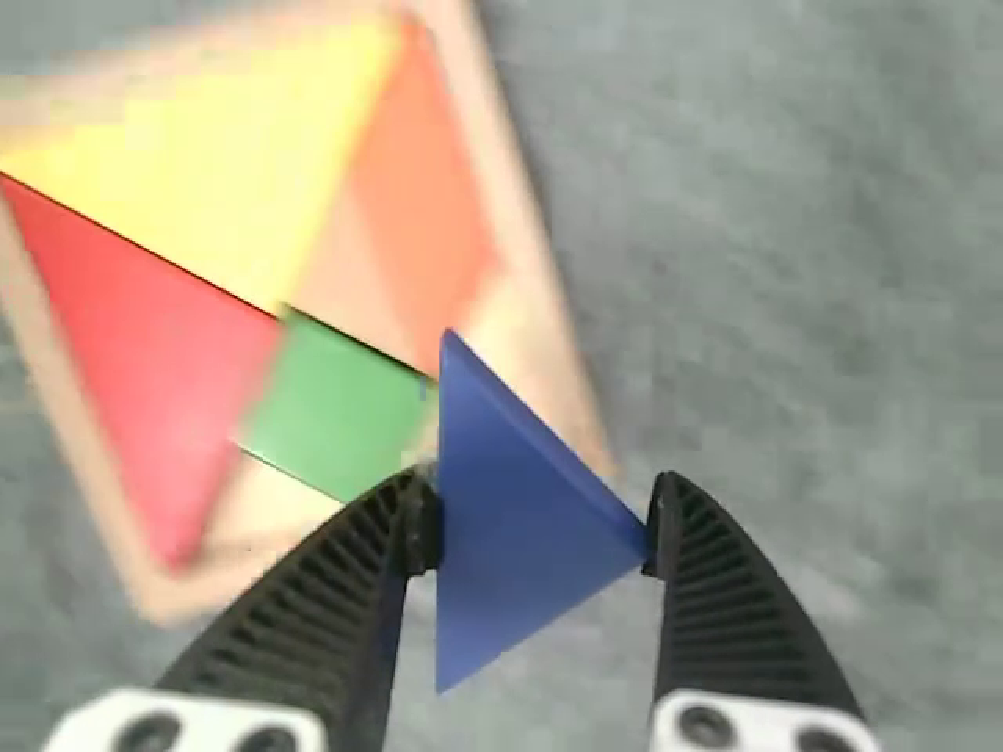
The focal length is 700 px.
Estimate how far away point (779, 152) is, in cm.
16.5
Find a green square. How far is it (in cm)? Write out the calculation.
Pixel: (337, 415)
Edge pixels: (269, 380), (406, 451)
Span in pixels = sqrt((406 - 269)^2 + (451 - 380)^2) = 154 px
True span ≈ 3.5 cm
Depth = focal length * true span / span in pixels = 700 * 3.5 / 154 = 15.9 cm
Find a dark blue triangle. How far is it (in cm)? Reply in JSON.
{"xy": [510, 509], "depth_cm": 12.1}
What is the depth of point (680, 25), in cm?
16.0
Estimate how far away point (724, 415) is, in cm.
17.5
